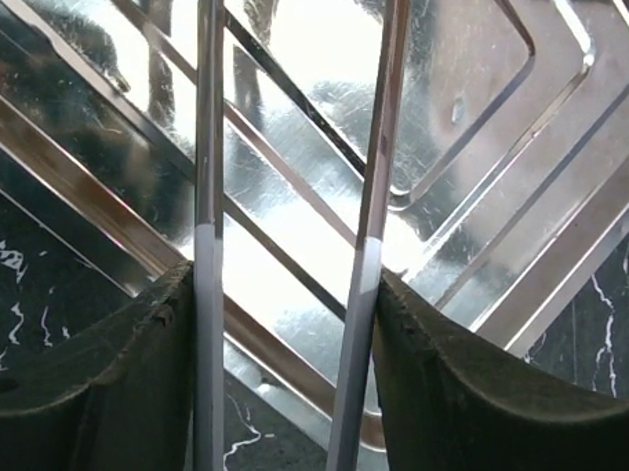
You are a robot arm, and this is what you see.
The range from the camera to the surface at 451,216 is 24cm.
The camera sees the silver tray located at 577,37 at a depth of 24cm.
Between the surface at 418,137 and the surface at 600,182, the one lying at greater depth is the surface at 600,182.
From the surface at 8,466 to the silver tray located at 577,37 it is 26cm.
